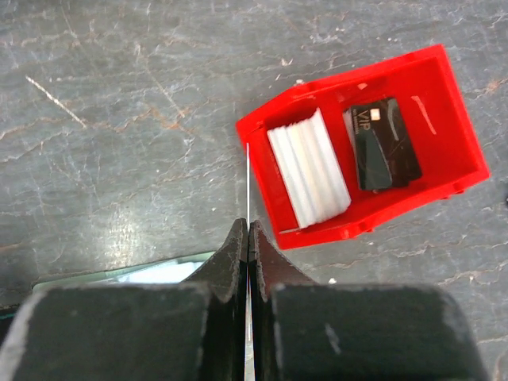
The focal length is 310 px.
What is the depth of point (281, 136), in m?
0.26
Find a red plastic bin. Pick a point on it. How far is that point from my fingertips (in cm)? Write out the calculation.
Where the fingertips would meet: at (248, 228), depth ≈ 14.9 cm
Red plastic bin: at (418, 77), depth ≈ 27.5 cm
Forward = object depth - fingertip depth = 27.5 - 14.9 = 12.6 cm
Right of the fingertips ≈ 15.0 cm
Down from the fingertips ≈ -12.0 cm
Straight-line distance = √(forward² + right² + down²) = √(12.6² + 15.0² + (-12.0)²) = 23.0 cm
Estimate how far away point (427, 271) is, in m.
0.32
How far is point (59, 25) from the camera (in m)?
0.29
